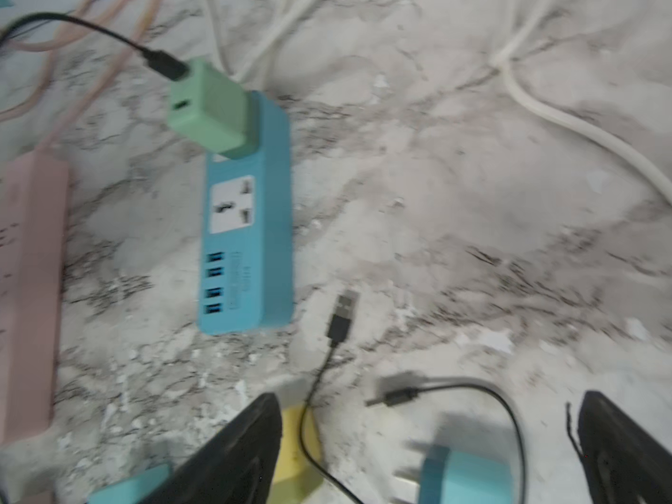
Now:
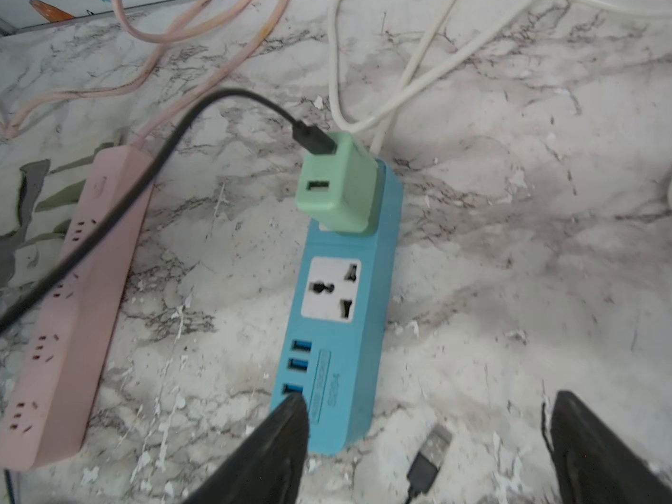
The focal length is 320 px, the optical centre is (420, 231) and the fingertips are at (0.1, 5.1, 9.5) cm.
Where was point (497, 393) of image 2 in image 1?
[387, 250]
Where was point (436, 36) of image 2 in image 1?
out of view
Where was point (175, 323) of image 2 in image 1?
[115, 293]
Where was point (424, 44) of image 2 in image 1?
out of view
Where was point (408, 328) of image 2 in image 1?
[312, 227]
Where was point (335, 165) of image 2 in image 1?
[193, 84]
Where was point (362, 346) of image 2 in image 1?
[265, 241]
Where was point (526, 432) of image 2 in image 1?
[412, 271]
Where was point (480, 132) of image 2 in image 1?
[345, 53]
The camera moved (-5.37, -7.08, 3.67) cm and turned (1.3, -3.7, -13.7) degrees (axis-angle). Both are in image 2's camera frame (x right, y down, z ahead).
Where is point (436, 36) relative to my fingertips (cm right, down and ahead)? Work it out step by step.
In image 1: out of view, so can't triangulate
Estimated depth ≈ 26.4 cm
Right of the camera ≈ 1.3 cm
Down from the camera ≈ -15.0 cm
Offset = (right, down, depth) - fingertips = (1.3, -15.0, 26.4) - (0.1, 5.1, 9.5) = (1.2, -20.1, 16.9) cm
Between the fingers? no
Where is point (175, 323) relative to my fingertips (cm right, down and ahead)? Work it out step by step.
In image 1: (115, 293)
Lens distortion: small
Without the rotation = (115, 293) rotated by (-1.3, 3.7, 13.7) degrees = (145, 229)
Disparity in y = 229 - 323 = -94 px
Pixels from centre = 229 - 231 = -2 px
Depth = (focal length × move down - pixels from centre × move ahead) / disparity = (320 × (-7.08) - (-2) × 3.67) / (-94) = (-2265.6 - (-7.34)) / (-94) = -2258.26 / (-94) = 24.0 cm
Right of the camera ≈ -18.5 cm
Down from the camera ≈ 6.5 cm
Offset = (right, down, depth) - fingertips = (-18.5, 6.5, 24.0) - (0.1, 5.1, 9.5) = (-18.6, 1.4, 14.5) cm
Between the fingers? no
